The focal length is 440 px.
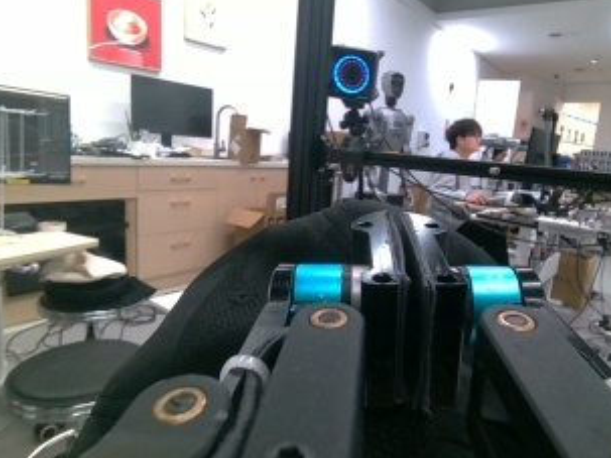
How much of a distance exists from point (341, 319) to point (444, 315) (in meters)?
0.02

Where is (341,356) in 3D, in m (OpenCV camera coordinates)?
(0.005, 0.019, 0.064)

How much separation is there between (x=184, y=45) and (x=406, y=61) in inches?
105.62

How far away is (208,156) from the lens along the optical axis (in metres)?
3.46

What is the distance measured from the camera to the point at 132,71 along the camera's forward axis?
313.0 cm

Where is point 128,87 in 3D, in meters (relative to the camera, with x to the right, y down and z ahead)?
(-1.192, -0.959, 3.116)

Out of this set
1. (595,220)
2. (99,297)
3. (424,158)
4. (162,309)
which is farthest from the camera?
(162,309)

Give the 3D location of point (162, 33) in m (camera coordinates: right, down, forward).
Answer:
(-1.007, -1.393, 3.238)

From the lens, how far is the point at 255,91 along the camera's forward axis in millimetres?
3819

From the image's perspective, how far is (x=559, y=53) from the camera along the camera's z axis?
4.87 meters

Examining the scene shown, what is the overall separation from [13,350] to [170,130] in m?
1.75

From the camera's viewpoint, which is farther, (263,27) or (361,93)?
(263,27)

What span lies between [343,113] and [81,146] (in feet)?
6.60

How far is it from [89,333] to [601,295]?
3.30 meters

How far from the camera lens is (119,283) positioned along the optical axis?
1593 mm

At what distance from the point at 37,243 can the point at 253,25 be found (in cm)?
288.0

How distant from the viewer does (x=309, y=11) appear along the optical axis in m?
1.28

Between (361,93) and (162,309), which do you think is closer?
(361,93)

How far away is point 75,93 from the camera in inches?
113.62

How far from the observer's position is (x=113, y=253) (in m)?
2.77

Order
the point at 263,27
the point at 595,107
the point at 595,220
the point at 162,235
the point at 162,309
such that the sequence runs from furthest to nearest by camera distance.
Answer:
1. the point at 595,107
2. the point at 263,27
3. the point at 162,235
4. the point at 162,309
5. the point at 595,220

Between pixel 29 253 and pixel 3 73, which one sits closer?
pixel 29 253

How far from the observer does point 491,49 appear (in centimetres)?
523.5
